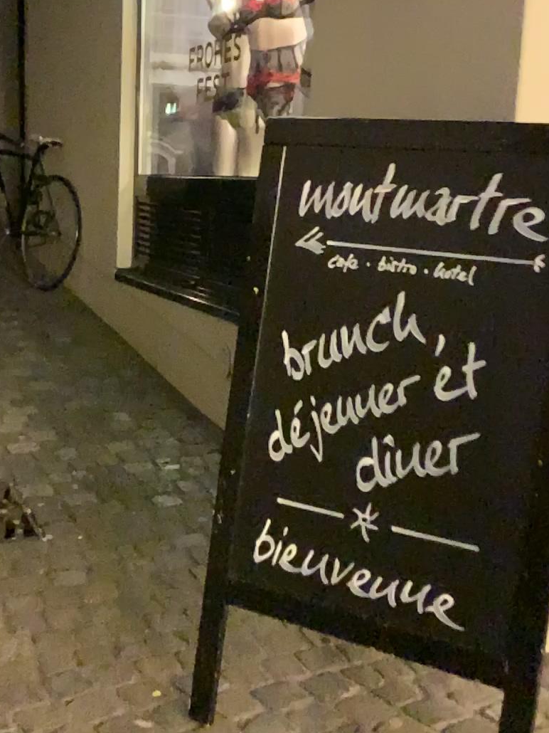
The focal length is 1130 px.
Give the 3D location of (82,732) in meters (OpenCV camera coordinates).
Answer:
(-0.38, 0.73, 2.24)

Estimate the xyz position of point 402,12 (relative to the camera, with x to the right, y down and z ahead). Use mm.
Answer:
(327, -907, 2915)

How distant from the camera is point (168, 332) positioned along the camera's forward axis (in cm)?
455

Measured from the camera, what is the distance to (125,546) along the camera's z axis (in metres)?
3.14

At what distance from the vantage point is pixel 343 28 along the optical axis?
3.12 metres

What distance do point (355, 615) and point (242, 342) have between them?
57cm

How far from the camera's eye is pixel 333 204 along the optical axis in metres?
2.21

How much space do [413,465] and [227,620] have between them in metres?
0.80

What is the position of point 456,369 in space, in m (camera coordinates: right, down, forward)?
(0.33, 0.01, 2.09)

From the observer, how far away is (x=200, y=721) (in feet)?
7.58

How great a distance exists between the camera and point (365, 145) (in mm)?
2192

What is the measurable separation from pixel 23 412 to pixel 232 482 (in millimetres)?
2156

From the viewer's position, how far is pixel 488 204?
206 centimetres

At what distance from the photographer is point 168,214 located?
4798 millimetres

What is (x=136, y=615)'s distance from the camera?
275cm
